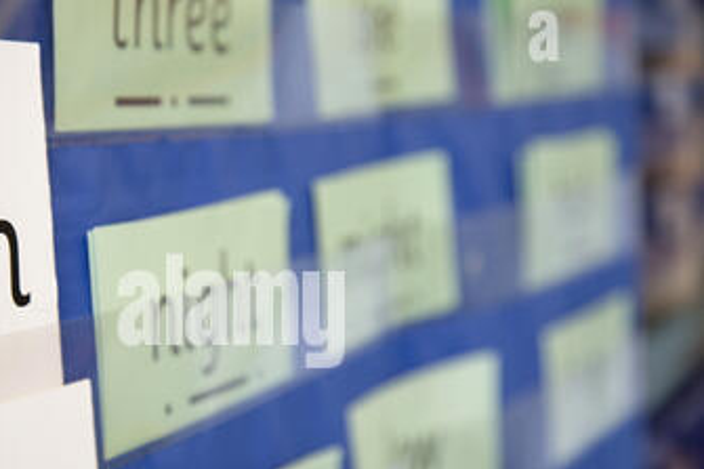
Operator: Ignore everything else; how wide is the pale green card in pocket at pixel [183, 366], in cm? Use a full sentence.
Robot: The width across the pale green card in pocket at pixel [183, 366] works out to 11.8 cm.
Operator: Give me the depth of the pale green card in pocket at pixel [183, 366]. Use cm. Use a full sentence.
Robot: The distance between the lens and the pale green card in pocket at pixel [183, 366] is 77.8 cm.
